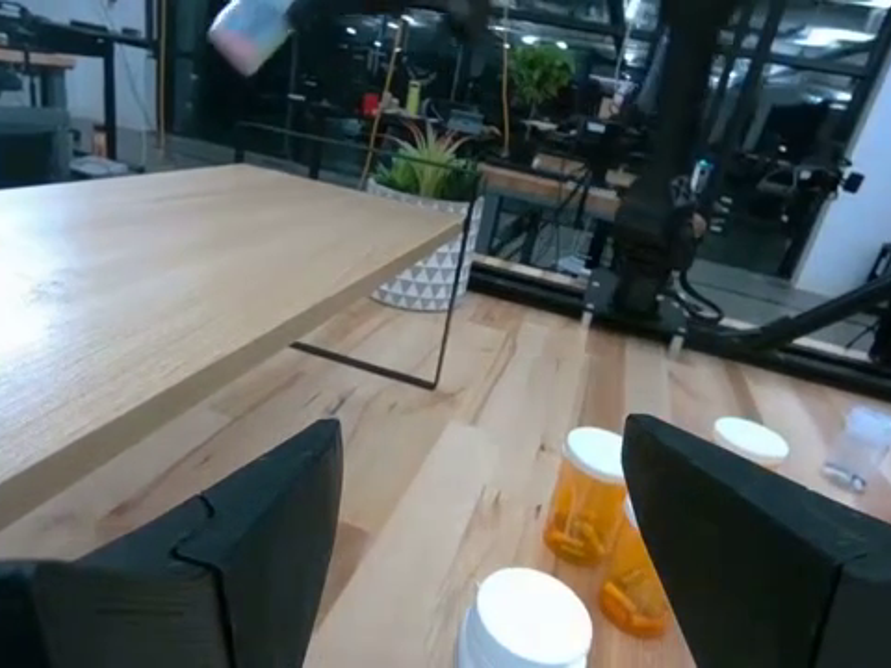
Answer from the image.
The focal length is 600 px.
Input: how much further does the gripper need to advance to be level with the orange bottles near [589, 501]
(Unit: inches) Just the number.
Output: 7.1
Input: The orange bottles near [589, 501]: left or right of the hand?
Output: right
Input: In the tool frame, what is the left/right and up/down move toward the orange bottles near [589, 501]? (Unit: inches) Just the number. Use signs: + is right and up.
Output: (3.0, -5.4)
